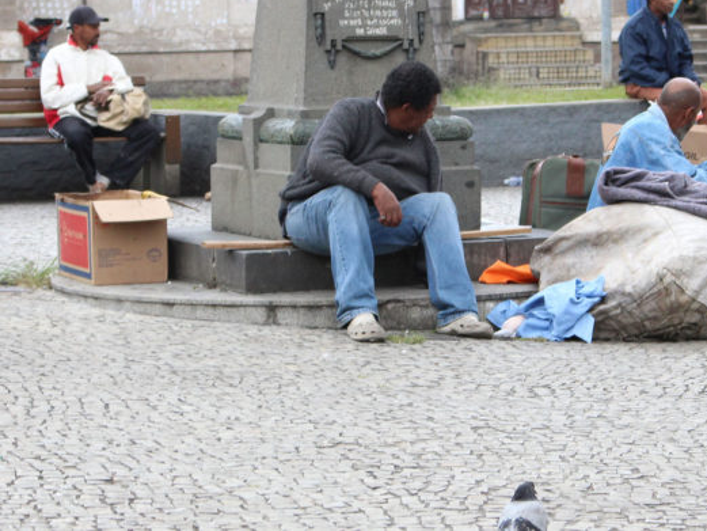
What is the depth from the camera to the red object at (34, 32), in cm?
3868.7
